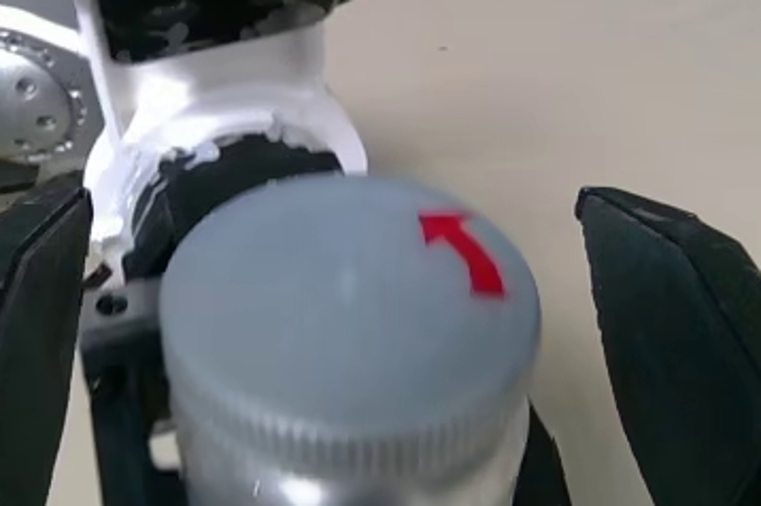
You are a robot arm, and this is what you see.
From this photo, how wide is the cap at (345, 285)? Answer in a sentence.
The estimated width of the cap at (345, 285) is 4.7 centimetres.
